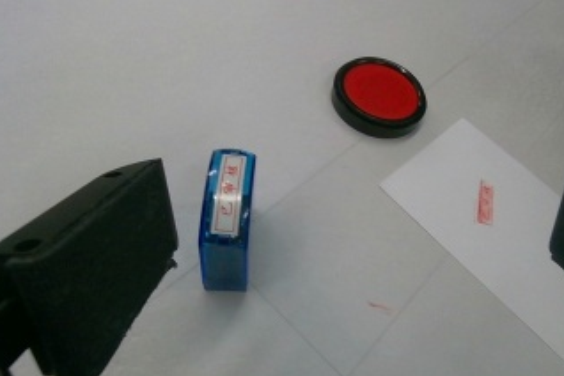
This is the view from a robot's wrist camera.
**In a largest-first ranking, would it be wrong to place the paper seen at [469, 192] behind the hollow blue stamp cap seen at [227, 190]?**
Yes

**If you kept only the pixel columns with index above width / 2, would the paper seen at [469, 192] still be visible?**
Yes

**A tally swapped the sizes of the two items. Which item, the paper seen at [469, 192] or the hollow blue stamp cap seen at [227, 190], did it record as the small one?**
The paper

